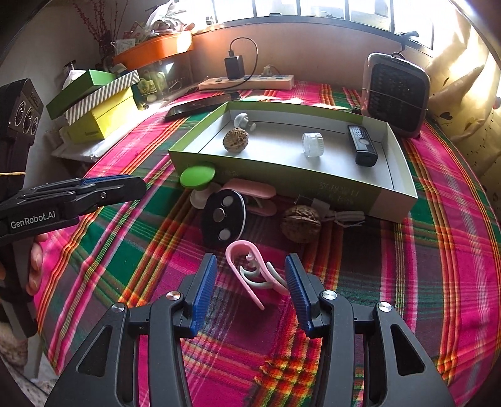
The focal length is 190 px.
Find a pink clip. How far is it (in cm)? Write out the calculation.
Location: (240, 248)
Opposite edges: (240, 282), (269, 262)
Span in the image = sqrt((269 - 240)^2 + (282 - 262)^2) = 35 px
Physical span ≈ 2.3 cm
Distance = focal length * physical span / span in the image = 190 * 2.3 / 35 = 12.5 cm
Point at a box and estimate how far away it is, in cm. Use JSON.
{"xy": [381, 190], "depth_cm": 12.2}
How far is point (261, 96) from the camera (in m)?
0.360
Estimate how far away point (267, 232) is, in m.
0.154
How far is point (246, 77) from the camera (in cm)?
42.7
